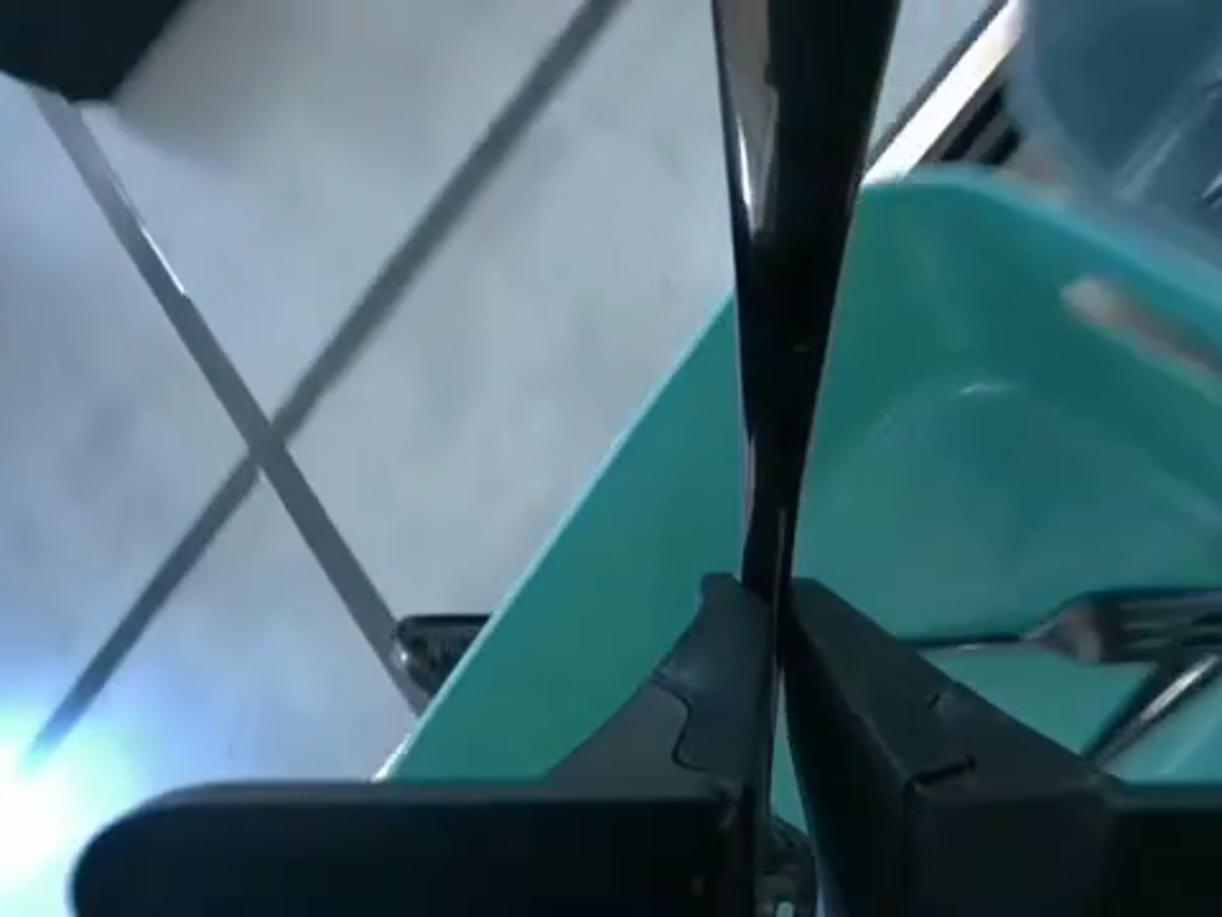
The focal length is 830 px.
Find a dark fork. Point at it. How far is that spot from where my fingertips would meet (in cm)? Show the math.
Where the fingertips would meet: at (775, 610), depth ≈ 11.0 cm
Dark fork: at (1159, 622), depth ≈ 26.1 cm
Ahead = object depth − fingertip depth = 26.1 − 11.0 = 15.1 cm
Right of the fingertips ≈ 13.6 cm
Down from the fingertips ≈ 3.1 cm
Distance = √(ahead² + right² + down²) = √(15.1² + 13.6² + 3.1²) = 20.6 cm
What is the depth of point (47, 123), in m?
2.12
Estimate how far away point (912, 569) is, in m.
0.30
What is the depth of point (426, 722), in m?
0.23
